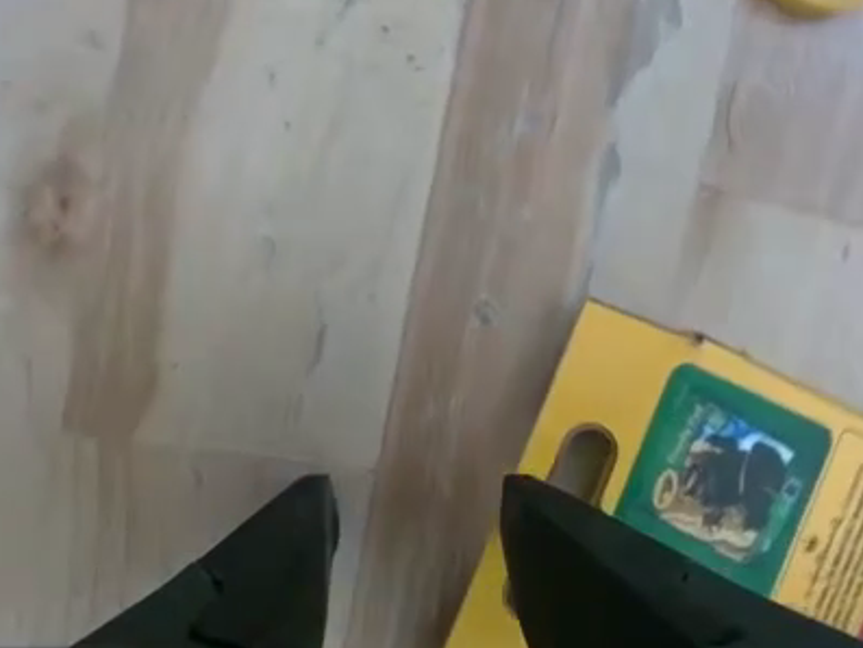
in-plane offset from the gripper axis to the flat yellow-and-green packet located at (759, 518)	5.2 cm right, 0.1 cm down
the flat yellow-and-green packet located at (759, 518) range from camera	10.6 cm
